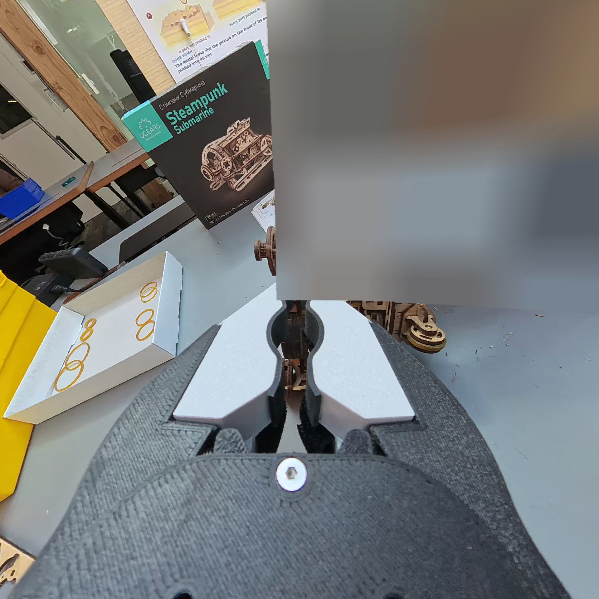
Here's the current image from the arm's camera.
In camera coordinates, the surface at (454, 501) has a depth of 0.05 m.
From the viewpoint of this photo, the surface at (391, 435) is 0.06 m away.
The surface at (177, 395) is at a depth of 0.07 m.
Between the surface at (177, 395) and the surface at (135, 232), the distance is 0.60 m.
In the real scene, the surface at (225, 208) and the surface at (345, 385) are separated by 0.41 m, point to point.
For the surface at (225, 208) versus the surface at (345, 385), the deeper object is the surface at (225, 208).
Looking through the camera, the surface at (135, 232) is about 0.55 m away.
